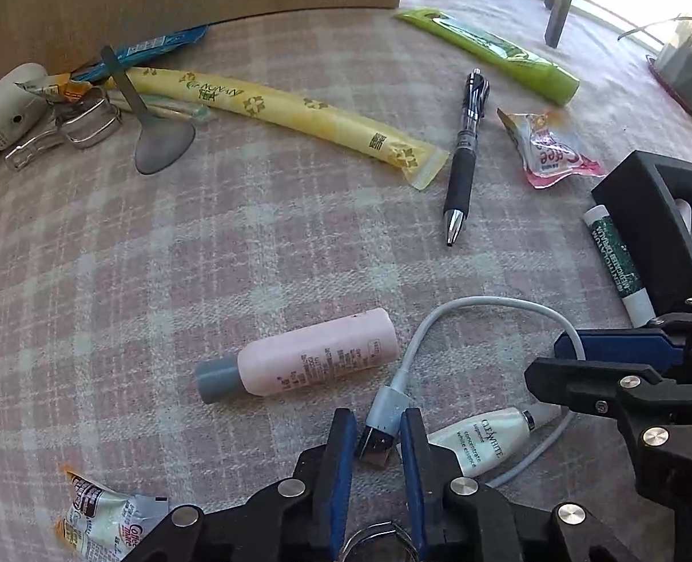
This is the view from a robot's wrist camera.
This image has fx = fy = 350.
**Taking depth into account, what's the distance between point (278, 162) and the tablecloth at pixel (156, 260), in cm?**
Roughly 7.2 centimetres in a straight line.

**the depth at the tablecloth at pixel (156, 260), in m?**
The tablecloth at pixel (156, 260) sits about 0.141 metres away.

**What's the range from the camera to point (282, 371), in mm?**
Roughly 110 millimetres from the viewpoint.

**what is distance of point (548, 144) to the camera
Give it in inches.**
6.7 inches from the camera.

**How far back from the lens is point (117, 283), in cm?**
It's 13.6 centimetres away.

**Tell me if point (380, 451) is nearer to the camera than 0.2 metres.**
yes

